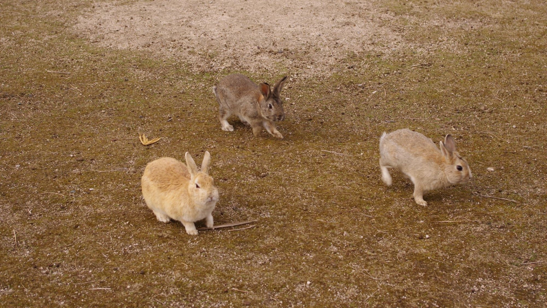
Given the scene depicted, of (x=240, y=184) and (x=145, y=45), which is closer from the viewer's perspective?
(x=240, y=184)

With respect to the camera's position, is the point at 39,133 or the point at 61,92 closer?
the point at 39,133

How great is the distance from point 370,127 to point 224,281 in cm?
420

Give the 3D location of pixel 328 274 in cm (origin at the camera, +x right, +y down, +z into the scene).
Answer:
(53, 116, 443)

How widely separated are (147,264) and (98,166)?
94.3 inches

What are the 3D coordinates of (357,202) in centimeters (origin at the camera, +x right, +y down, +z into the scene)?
(103, 59, 566)

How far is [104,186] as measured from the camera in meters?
5.91

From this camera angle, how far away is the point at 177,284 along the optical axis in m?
4.27

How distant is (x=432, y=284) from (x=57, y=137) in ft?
19.0

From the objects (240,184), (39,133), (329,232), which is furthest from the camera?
(39,133)

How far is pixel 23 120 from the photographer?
7617mm

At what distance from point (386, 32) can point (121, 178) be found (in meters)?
7.30

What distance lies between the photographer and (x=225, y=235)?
195 inches

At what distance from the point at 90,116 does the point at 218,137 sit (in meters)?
2.29

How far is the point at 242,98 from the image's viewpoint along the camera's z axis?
25.0 ft

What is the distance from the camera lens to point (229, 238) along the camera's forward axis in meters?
4.90

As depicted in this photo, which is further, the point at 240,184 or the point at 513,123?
the point at 513,123

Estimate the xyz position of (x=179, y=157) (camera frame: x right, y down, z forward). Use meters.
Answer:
(-1.36, 0.05, 6.66)

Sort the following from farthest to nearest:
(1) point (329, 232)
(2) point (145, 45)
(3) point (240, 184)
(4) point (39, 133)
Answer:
1. (2) point (145, 45)
2. (4) point (39, 133)
3. (3) point (240, 184)
4. (1) point (329, 232)

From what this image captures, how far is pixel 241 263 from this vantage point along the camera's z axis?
4.54 metres

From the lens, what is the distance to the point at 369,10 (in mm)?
11898

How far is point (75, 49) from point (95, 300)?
25.0 feet

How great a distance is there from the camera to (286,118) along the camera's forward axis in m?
8.11
